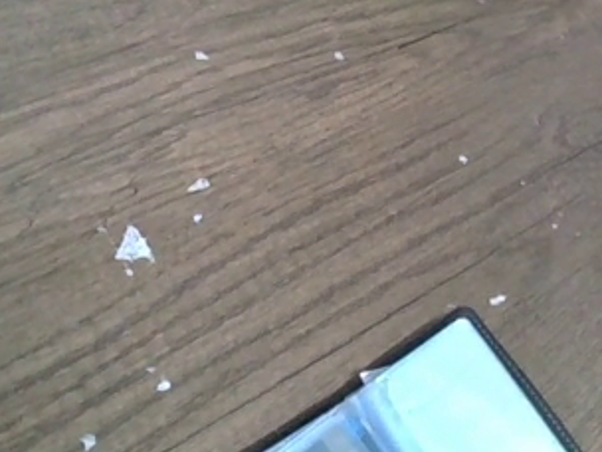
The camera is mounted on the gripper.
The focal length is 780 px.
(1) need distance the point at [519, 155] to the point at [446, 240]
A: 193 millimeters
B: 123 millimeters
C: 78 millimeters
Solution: C
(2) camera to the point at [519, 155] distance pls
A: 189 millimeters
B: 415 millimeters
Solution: B
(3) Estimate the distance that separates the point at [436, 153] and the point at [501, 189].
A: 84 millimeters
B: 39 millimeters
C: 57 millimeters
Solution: B
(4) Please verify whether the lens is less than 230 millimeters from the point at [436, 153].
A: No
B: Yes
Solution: A
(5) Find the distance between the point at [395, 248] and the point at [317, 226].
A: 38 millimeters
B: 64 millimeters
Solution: A
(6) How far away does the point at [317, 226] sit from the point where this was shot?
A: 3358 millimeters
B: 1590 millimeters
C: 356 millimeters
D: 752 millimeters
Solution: C
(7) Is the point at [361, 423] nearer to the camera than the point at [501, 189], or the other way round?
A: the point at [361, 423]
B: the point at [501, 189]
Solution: A
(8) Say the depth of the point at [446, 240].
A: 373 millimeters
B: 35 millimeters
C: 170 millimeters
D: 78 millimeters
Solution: A
